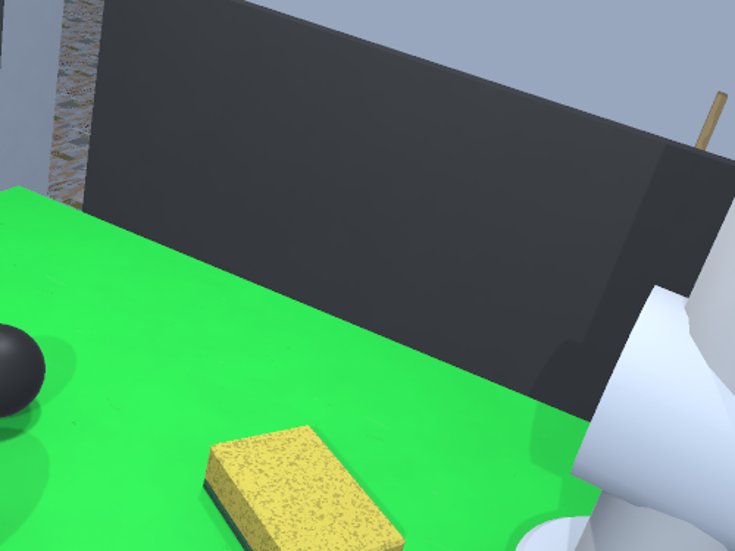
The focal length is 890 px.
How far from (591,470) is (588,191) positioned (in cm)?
38.5

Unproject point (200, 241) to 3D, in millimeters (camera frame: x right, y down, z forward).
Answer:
(-173, -35, 921)

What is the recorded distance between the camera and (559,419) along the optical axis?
2.273 feet

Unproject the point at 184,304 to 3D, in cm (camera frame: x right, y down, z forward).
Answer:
(-14.6, 2.3, 71.0)

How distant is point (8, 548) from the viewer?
45.3 cm

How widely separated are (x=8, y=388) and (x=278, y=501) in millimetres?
171

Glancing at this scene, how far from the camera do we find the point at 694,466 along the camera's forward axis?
1.276 ft

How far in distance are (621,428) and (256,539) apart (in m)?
0.204

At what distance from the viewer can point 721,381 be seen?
38.9 cm

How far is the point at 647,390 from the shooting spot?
39.4 centimetres

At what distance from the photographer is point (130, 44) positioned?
0.873 metres

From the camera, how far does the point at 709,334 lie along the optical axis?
39.4cm

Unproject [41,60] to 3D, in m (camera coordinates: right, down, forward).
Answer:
(-0.808, -0.533, 2.207)

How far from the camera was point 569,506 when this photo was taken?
0.598m

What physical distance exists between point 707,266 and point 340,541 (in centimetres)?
23.1

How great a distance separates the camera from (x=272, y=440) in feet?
1.748
